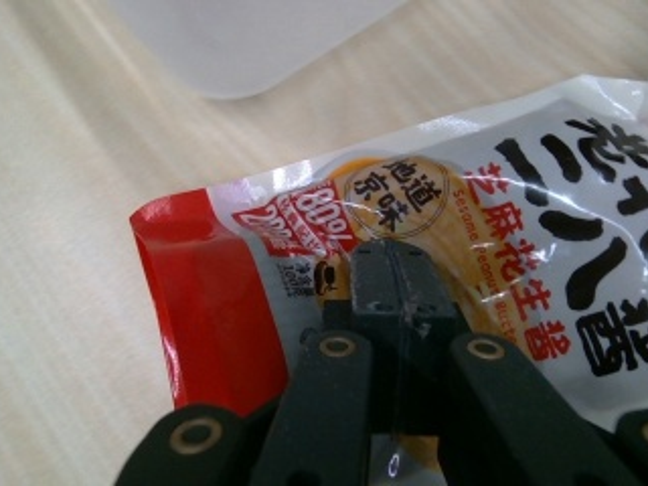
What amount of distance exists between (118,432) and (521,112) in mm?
135

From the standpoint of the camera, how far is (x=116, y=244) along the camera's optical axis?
120mm

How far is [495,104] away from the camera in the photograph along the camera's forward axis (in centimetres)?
12.4

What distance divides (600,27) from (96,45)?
0.505ft

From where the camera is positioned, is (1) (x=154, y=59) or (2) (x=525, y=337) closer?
(2) (x=525, y=337)

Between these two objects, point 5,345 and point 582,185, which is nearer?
point 582,185

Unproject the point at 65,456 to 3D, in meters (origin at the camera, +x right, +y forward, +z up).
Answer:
(-0.062, 0.108, -0.051)

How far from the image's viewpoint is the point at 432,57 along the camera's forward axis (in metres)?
0.130

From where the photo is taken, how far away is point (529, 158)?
0.332ft

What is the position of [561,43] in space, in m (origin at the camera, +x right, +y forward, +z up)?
(0.072, 0.130, 0.061)

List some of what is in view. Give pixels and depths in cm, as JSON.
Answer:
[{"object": "pouch", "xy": [561, 274], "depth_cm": 8.8}, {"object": "container", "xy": [248, 39], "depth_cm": 13.2}]

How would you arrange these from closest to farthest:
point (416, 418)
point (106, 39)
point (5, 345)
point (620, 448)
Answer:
point (620, 448) < point (416, 418) < point (5, 345) < point (106, 39)

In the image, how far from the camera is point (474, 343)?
0.229 ft

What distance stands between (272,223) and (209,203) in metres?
0.028

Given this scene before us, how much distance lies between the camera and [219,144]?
0.412ft

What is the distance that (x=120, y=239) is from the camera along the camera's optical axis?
0.120 m

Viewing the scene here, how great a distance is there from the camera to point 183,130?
0.417 ft

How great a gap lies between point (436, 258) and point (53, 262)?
9.9 centimetres
